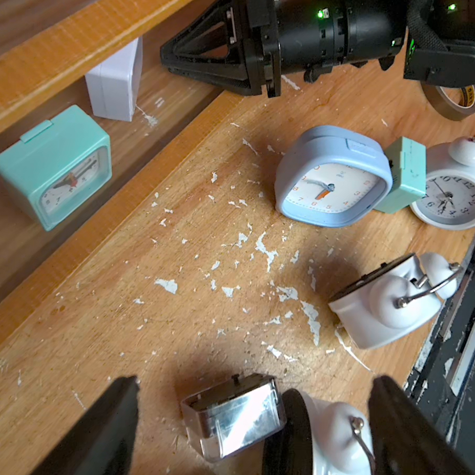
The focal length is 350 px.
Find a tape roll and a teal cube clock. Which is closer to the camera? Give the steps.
Tape roll: at (455, 109), depth ~ 50.2 cm
Teal cube clock: at (52, 170), depth ~ 20.4 cm
Comparison: 20.4 < 50.2
Closer: teal cube clock
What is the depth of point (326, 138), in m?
0.289
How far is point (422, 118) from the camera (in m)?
0.490
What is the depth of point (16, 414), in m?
0.225
